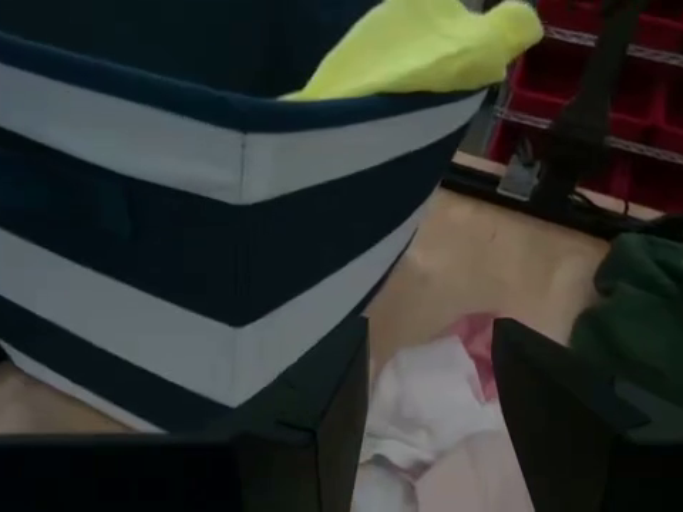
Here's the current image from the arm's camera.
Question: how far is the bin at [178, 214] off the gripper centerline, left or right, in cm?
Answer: Estimate: 9.1 cm to the left.

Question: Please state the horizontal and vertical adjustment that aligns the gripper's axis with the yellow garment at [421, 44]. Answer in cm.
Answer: It's 0.3 cm to the right and 7.6 cm up in the gripper's frame.

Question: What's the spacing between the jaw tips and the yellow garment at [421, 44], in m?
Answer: 0.147 m in a straight line.

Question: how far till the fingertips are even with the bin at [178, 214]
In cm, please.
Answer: 7.1 cm more.

